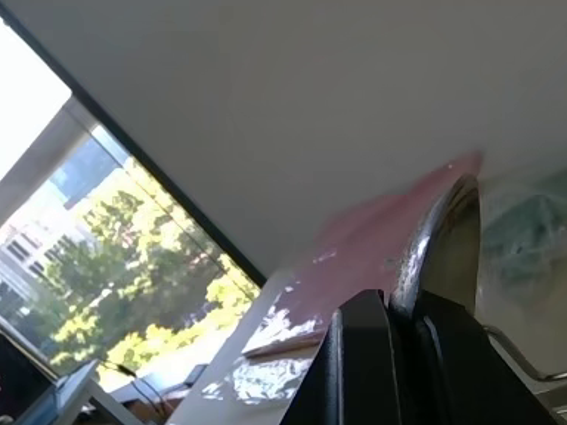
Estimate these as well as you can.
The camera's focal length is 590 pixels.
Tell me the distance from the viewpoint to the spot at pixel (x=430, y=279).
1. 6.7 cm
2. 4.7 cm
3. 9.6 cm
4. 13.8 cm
3. 9.6 cm
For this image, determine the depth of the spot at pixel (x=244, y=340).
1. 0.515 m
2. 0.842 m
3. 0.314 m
2. 0.842 m
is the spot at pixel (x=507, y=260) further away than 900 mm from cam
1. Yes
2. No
2. No
